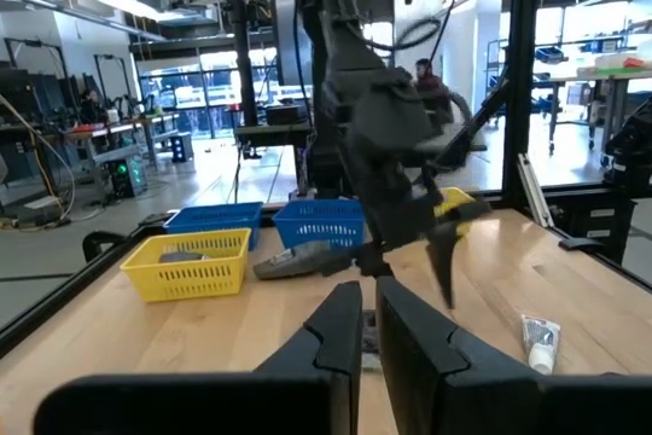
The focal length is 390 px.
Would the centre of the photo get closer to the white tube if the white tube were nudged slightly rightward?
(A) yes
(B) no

B

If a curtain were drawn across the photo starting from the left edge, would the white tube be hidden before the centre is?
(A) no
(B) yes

A

